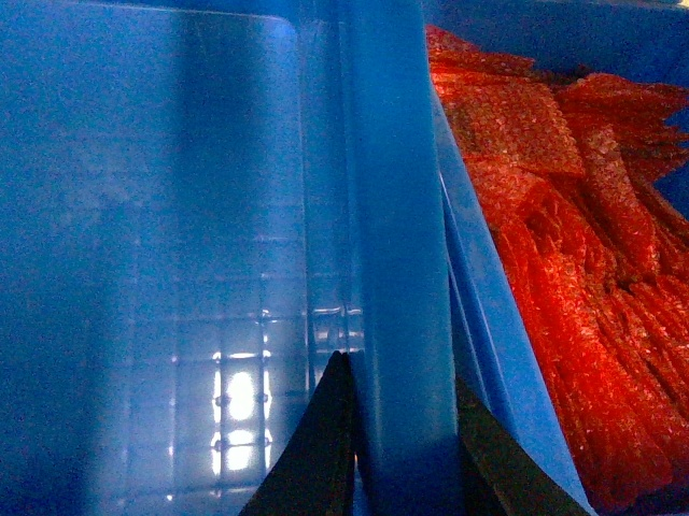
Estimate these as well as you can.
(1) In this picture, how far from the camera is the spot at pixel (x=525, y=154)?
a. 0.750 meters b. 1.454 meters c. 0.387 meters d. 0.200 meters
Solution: c
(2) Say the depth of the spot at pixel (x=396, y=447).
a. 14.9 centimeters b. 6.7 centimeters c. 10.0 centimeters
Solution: b
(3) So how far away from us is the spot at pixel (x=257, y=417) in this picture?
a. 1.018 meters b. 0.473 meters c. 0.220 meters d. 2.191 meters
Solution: c
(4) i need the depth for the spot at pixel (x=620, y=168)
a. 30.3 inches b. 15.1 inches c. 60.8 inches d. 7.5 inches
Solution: b
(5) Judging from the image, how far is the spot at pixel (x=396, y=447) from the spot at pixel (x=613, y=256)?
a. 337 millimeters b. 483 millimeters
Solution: a
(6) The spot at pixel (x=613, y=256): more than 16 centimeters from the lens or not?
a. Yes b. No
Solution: a
